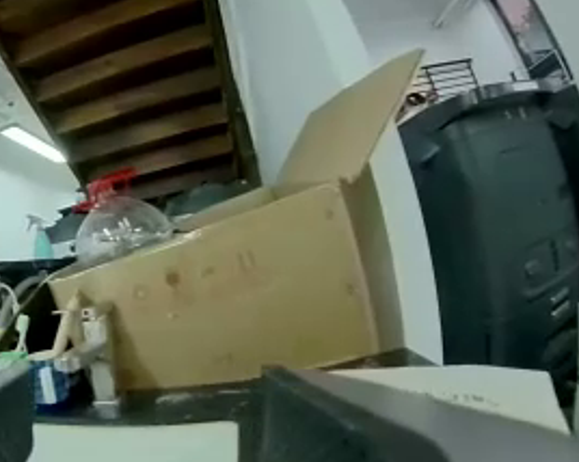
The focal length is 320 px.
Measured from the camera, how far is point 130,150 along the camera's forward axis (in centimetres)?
210.4

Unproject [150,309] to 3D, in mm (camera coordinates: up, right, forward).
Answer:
(-135, -218, 497)

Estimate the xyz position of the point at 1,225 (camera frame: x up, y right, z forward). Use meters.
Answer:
(0.005, -2.794, 2.355)

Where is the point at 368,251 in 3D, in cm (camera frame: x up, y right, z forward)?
(-5.2, 20.2, 89.7)

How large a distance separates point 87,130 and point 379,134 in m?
2.079

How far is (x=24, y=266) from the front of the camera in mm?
715

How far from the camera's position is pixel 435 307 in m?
0.822

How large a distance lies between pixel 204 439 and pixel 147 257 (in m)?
0.281

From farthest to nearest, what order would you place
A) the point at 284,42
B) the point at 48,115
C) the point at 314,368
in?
the point at 48,115
the point at 284,42
the point at 314,368

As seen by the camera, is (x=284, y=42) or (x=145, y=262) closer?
(x=145, y=262)

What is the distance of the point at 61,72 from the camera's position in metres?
1.496

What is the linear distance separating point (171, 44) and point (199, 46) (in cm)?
16.8

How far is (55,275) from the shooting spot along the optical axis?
20.93 inches

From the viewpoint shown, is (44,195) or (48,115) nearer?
(48,115)

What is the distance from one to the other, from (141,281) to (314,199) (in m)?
0.302

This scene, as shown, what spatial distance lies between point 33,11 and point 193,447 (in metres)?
1.998

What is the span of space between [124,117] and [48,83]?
57.1 centimetres

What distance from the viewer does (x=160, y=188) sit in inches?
96.29

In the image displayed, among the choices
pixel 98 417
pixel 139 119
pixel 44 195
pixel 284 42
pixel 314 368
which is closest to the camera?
pixel 98 417

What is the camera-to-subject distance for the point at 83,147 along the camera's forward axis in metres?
1.935

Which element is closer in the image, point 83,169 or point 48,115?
point 48,115

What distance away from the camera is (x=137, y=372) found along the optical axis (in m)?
0.507

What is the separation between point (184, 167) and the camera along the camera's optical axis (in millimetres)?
2451
